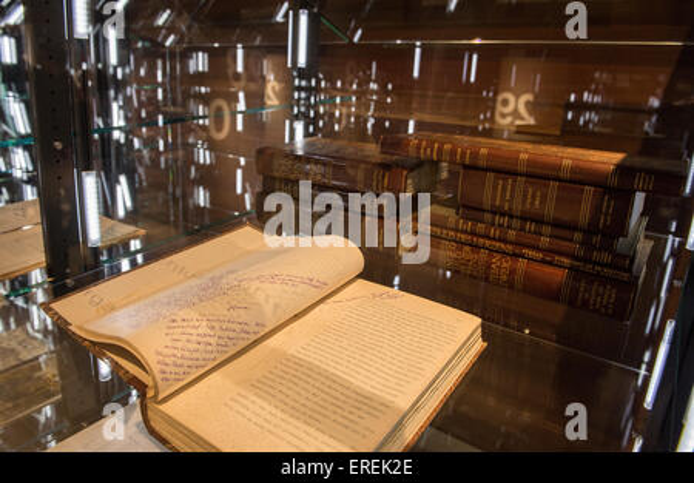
Work out how long the closed book at pixel 545,161 is. Report lengths in inches. Answer in a sentence.
=> My estimate is 9.6 in.
Which is the far one, the open book at pixel 275,346 or the stack of books at pixel 540,216? Answer in a sentence.
=> The farther one is the stack of books.
which one closer to camera, the open book page at pixel 324,375 or the closed book at pixel 545,161? Tell me briefly.
=> Looks like the open book page.
